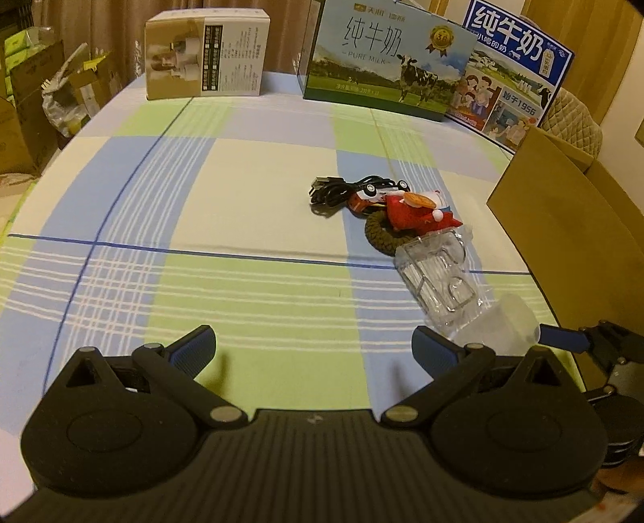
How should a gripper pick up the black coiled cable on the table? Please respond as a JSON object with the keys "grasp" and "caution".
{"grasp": "Close the jaws around the middle of the coiled bundle and lift it straight up.", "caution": "Ensure that the cable does not snag on the neighbouring items."}
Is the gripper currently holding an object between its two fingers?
No, it is empty.
Which one is closer up, the brown cardboard box near x=563, y=225 or the white box near x=205, y=56?
The brown cardboard box
Not the pixel distance, the real one: how far is the red plush toy near x=418, y=213 from the toy car near x=368, y=195?
48 millimeters
What's the camera's distance to the red plush toy near x=418, y=213?
235 millimeters
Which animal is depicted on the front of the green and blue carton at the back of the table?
A black-and-white cow
